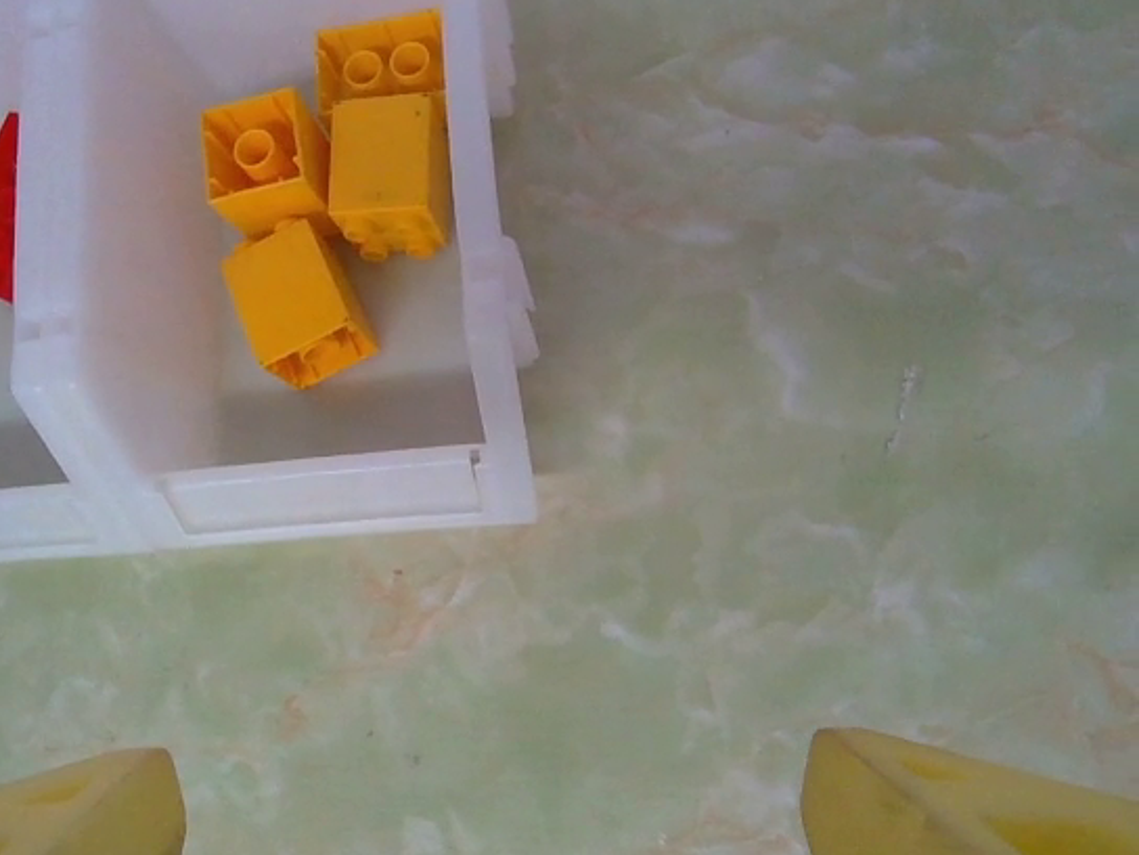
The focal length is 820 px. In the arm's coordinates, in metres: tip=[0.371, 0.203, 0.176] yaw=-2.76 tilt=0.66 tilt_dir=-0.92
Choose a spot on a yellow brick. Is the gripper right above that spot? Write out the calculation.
Yellow brick: pixel (308, 332)
Where the gripper would land: (600, 679)
Error right in the image ~ -0.079 m
Error up in the image ~ 0.105 m
Image right, in the arm's axes = (cos(yaw), sin(yaw)) = (cos(-2.76), sin(-2.76)) = (-0.928, -0.372)
Image up, in the arm's axes = (-sin(yaw), cos(yaw)) = (0.372, -0.928)
Move = error right * image right + error up * image up = -0.079 * (-0.928, -0.372) + 0.105 * (0.372, -0.928) = (0.112, -0.068) m
New position = tip + move = (0.371, 0.203) + (0.112, -0.068) = (0.483, 0.135) m
Length of the move = sqrt(0.112**2 + (-0.068)**2) = 0.131 m
Lined up (within 0.02 m)? 0.131 >= 0.02, so no
